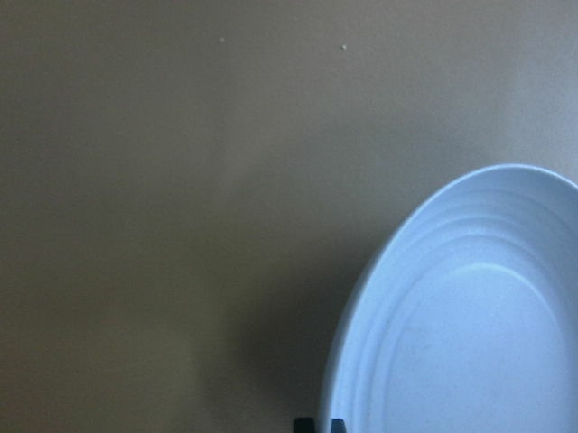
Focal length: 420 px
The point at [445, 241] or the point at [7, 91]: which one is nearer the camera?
That's the point at [7, 91].
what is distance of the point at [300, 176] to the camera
Maybe 0.217m.
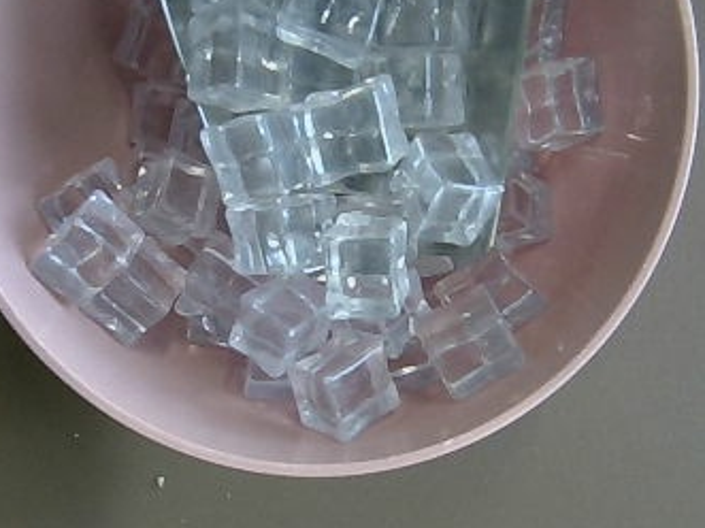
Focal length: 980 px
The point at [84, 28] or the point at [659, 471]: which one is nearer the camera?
That's the point at [84, 28].
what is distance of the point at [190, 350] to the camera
Maybe 0.317m.
